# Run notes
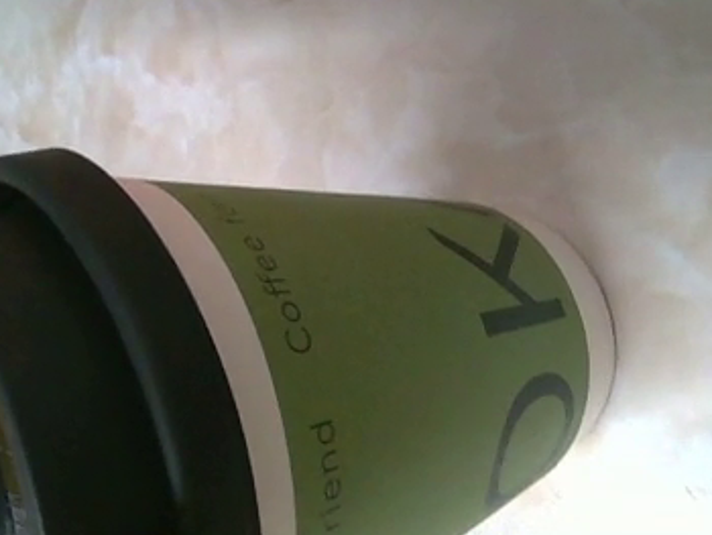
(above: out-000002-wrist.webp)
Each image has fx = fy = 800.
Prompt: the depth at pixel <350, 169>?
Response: 0.222 m

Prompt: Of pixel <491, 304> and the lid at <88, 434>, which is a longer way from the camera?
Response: pixel <491, 304>

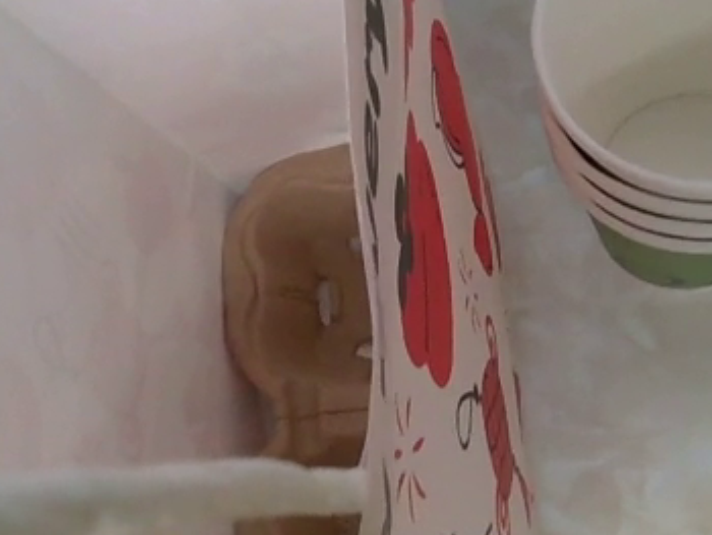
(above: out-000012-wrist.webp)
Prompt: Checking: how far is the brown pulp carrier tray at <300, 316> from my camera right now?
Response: 0.321 m

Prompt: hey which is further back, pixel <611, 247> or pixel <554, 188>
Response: pixel <554, 188>

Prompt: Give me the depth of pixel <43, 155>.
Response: 0.239 m

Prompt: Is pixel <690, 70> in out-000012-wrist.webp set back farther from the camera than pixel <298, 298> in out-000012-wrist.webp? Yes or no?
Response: no

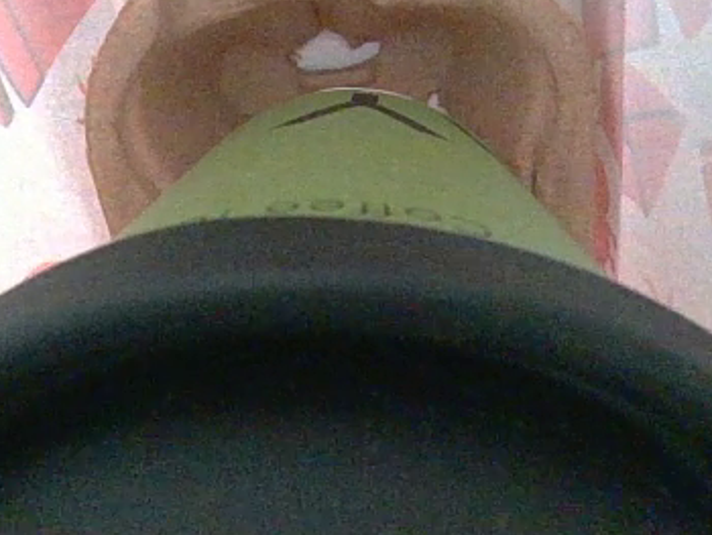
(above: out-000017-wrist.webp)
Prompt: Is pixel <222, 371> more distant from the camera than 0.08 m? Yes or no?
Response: no

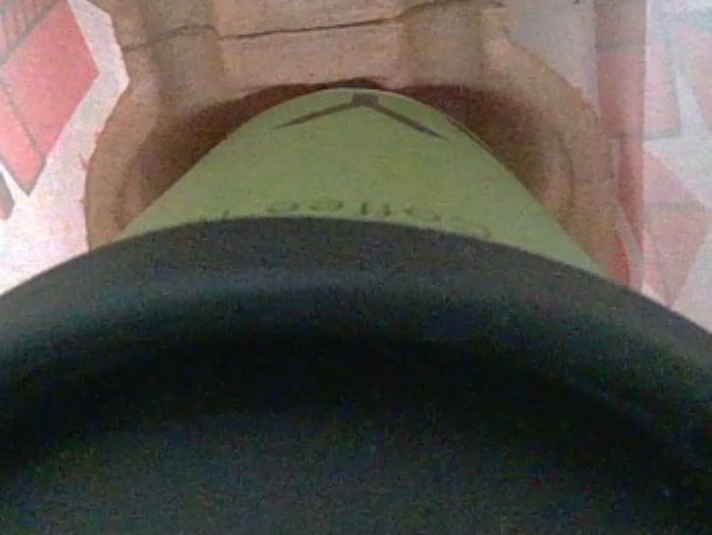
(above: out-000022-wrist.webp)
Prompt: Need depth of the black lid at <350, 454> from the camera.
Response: 0.055 m

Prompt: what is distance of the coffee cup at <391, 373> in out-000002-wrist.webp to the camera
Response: 0.113 m

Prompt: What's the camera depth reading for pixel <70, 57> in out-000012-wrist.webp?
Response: 0.254 m

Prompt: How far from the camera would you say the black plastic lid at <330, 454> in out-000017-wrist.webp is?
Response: 0.053 m

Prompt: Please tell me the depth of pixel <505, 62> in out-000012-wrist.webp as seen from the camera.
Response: 0.373 m

